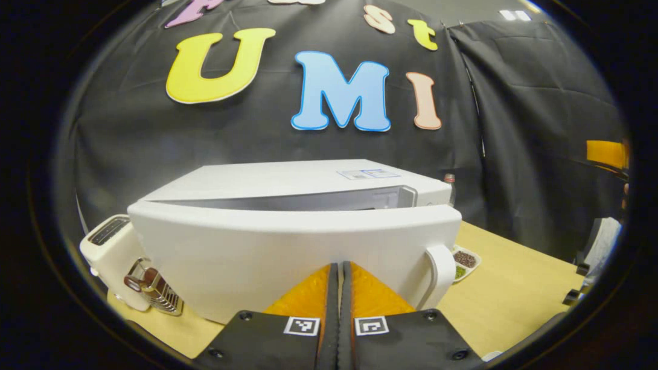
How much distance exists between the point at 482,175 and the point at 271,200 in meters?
1.187

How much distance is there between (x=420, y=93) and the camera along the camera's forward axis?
0.708 metres

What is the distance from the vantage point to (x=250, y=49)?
0.421m

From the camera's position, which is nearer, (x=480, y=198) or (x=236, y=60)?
(x=236, y=60)

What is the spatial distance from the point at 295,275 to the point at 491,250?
0.612 meters

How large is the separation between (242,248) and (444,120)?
0.996 metres

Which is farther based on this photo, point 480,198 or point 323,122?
point 480,198

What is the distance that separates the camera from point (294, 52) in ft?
1.592

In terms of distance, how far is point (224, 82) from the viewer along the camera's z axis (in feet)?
1.386

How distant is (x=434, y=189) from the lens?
24.1cm

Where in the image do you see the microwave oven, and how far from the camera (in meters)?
(297,227), 0.133 meters

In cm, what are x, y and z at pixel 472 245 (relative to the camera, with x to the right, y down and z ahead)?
(45.3, 22.8, 46.2)

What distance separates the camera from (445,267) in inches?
4.89

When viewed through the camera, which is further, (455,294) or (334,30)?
(334,30)

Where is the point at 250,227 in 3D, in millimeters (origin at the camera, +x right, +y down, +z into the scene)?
(-57, 35, 129)

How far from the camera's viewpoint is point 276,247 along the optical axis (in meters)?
0.133

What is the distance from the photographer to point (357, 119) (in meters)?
0.621

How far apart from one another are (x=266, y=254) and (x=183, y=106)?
0.546 metres
